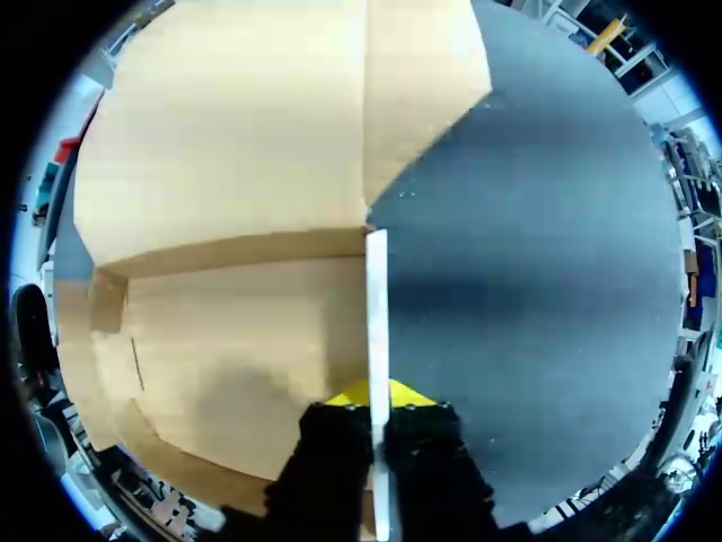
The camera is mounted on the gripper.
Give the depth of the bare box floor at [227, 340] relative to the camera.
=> It's 10.6 centimetres away.
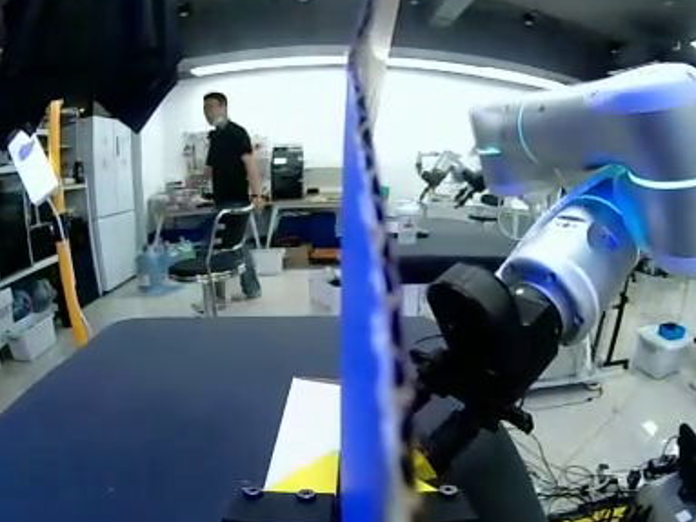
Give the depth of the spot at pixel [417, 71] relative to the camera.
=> It's 463.6 centimetres away.
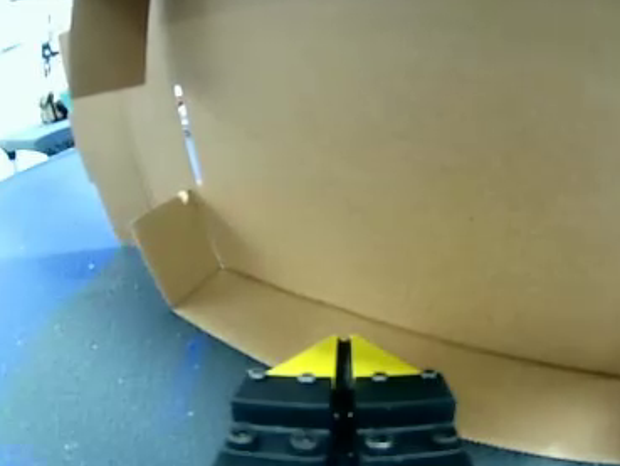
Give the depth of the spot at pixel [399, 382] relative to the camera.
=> It's 8.0 centimetres away.
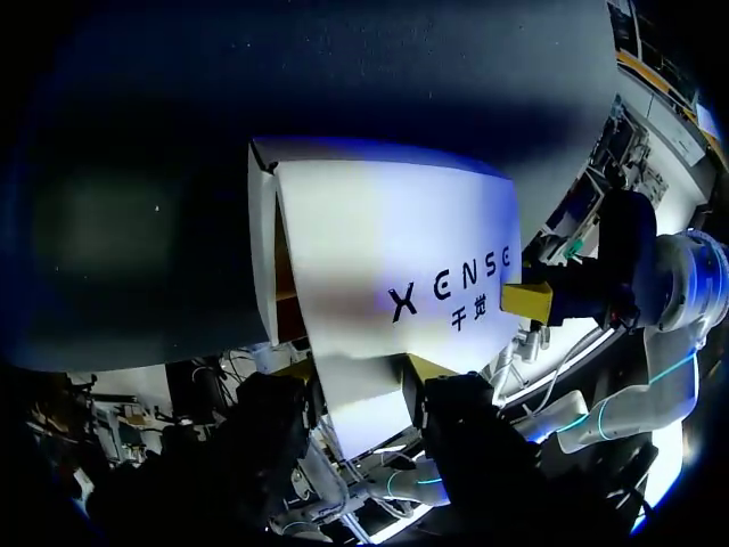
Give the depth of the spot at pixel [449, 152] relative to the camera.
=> It's 16.4 centimetres away.
